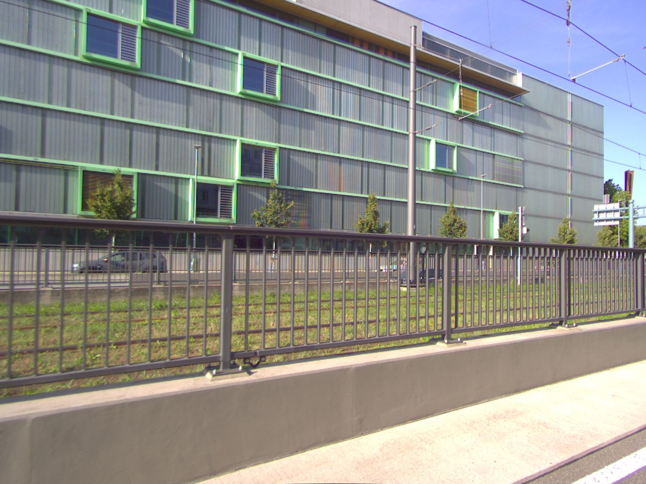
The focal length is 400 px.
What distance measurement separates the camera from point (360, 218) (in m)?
34.6

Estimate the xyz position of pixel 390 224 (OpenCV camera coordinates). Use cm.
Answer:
(732, -188, 4271)

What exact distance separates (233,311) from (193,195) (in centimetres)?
2140

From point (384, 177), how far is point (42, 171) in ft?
97.0

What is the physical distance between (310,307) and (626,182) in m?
87.6

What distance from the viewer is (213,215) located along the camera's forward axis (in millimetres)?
33075

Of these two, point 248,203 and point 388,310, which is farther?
point 248,203

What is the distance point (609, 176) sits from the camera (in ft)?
236

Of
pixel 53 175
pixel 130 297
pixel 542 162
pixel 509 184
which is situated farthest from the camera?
pixel 542 162

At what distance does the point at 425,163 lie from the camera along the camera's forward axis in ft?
149

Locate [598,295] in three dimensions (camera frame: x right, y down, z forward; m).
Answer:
(3.87, 0.72, 5.42)

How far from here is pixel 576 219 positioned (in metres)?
60.7

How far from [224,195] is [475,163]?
106 feet

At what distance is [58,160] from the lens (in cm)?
2843

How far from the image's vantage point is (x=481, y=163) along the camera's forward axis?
164 feet

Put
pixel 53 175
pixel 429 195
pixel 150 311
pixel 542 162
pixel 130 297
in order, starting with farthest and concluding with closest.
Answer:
pixel 542 162, pixel 429 195, pixel 53 175, pixel 130 297, pixel 150 311

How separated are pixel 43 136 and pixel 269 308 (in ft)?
91.3

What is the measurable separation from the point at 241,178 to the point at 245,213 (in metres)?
2.96

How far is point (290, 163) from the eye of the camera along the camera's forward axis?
37.2 m

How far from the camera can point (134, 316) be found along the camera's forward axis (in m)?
7.85

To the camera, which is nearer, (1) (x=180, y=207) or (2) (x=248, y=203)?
(1) (x=180, y=207)

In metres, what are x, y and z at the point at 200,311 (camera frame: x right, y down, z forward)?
(-2.53, 1.39, 8.33)

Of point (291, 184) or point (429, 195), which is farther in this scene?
point (429, 195)
